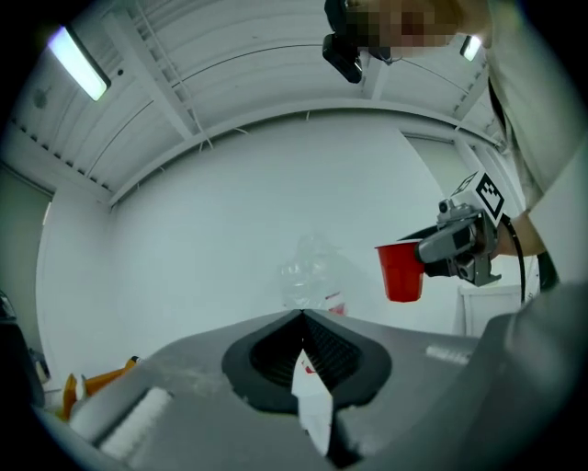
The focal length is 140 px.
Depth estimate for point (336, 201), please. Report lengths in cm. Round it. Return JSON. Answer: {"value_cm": 85}
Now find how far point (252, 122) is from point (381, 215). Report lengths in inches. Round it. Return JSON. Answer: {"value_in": 59}
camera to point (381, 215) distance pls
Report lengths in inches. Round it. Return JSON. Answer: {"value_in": 32}
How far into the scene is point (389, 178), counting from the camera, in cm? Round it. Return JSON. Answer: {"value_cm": 86}
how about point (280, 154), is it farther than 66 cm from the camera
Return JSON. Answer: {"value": true}
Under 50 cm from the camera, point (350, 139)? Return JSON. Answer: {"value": false}
